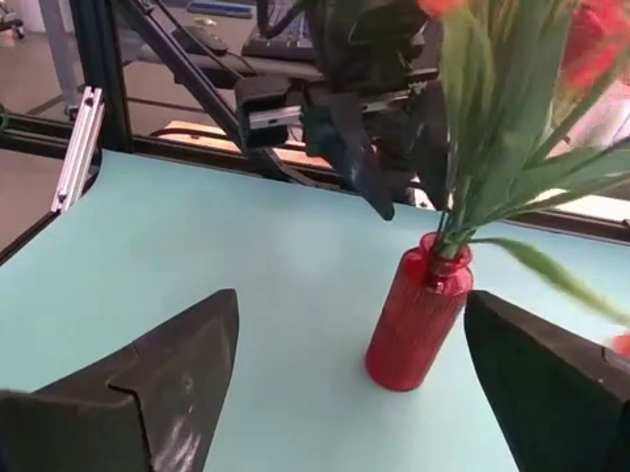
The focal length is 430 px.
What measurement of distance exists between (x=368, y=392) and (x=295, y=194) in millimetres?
286

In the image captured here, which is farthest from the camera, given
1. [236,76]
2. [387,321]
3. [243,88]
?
[236,76]

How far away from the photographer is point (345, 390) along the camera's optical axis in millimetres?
335

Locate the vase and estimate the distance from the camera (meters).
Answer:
[416,315], 0.290 meters

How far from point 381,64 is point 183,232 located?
0.295 m

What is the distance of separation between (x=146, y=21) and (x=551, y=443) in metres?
0.515

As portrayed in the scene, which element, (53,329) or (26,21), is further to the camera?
(26,21)

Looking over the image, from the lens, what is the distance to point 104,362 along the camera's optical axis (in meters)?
0.067

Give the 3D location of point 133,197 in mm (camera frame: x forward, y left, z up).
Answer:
(501, 216, 46)

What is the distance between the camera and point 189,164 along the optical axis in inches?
22.06

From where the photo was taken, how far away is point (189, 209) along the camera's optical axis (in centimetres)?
49.9

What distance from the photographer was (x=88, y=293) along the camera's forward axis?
38.3cm

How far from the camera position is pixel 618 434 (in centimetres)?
5.9

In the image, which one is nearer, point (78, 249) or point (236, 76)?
point (78, 249)

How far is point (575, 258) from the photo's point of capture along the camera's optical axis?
1.665 feet

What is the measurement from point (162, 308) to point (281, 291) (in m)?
0.111

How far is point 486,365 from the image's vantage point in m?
0.095

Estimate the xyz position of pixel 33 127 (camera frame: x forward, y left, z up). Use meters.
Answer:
(0.609, 0.408, 0.157)
